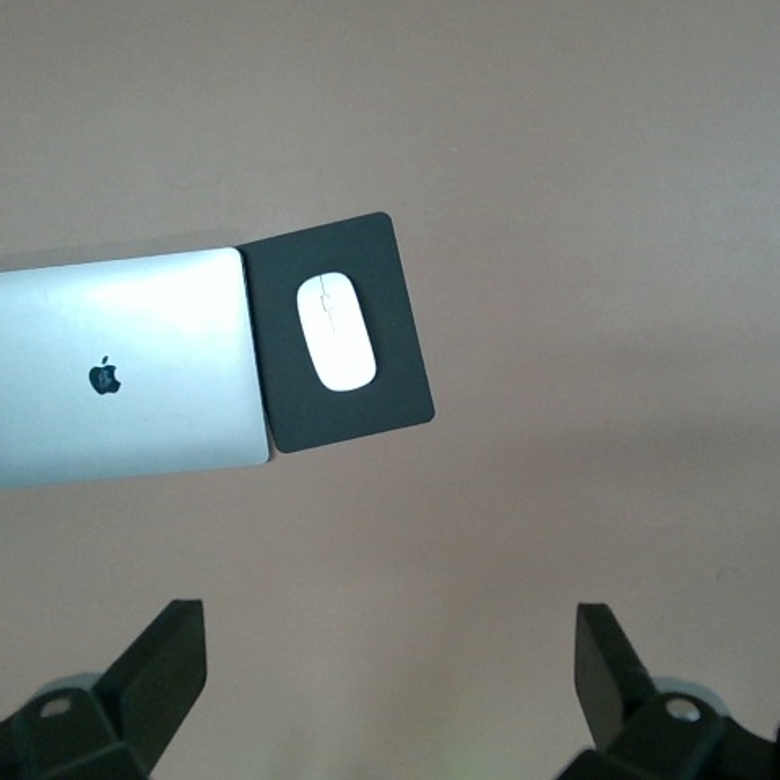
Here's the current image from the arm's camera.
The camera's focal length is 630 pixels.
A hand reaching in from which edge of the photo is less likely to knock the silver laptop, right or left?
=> Right
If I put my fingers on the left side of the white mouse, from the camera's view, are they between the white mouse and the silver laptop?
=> Yes
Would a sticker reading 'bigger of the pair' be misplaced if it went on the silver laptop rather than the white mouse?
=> No
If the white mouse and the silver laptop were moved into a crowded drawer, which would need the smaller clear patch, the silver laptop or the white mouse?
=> The white mouse
